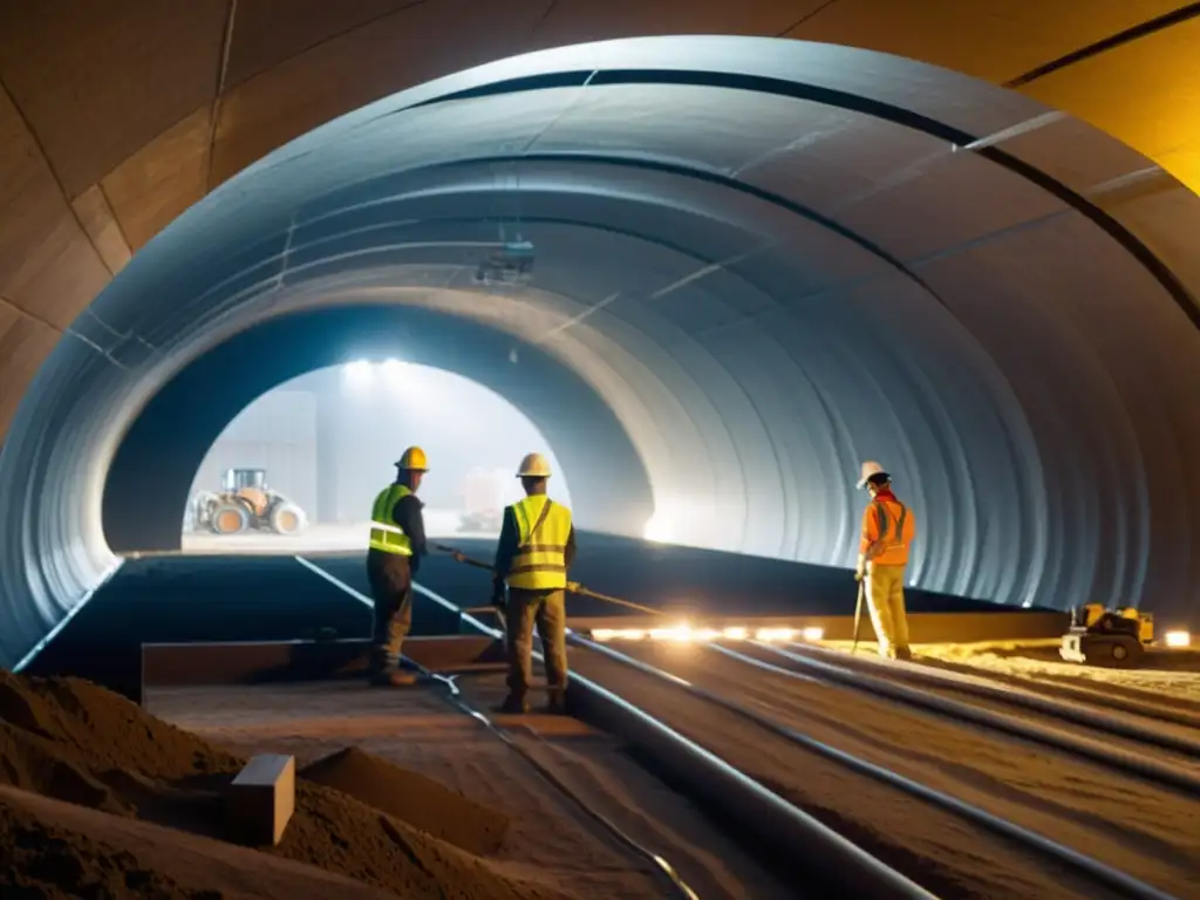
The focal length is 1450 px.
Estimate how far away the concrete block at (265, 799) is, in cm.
494.9
